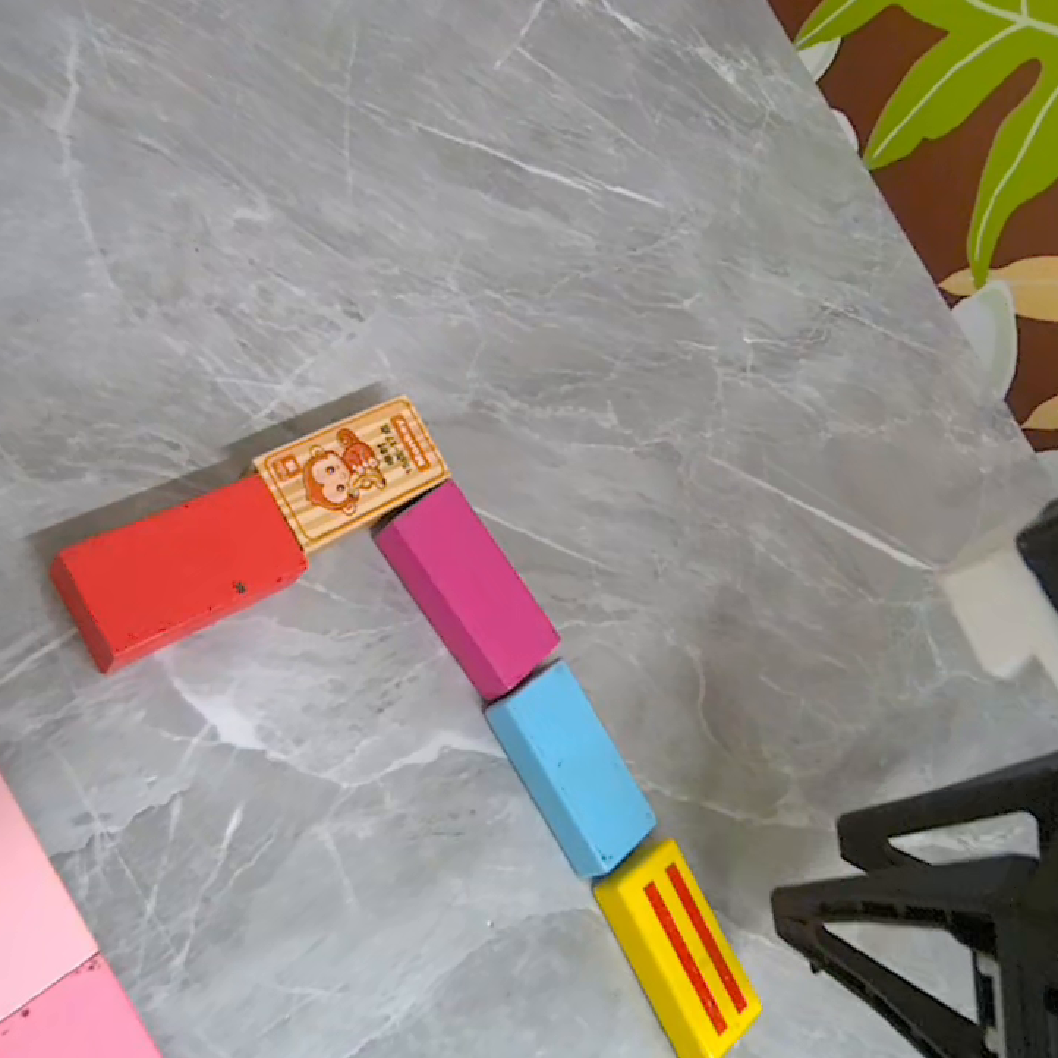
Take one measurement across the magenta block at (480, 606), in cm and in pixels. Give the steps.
Actual size ≈ 6.1 cm
Opposite edges: (411, 505), (528, 677)
Apparent size = √((528 − 411)² + (677 − 505)²) = 208 px
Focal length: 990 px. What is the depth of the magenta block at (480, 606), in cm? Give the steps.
Distance = focal length × actual size ÷ apparent size = 990 × 6.1 ÷ 208 = 29.0 cm
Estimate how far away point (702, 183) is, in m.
0.454
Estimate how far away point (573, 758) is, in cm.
30.4
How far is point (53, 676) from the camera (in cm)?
24.9
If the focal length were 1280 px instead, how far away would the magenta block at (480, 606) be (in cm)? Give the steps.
Distance = focal length × actual size ÷ apparent size = 1280 × 6.1 ÷ 208 = 37.5 cm
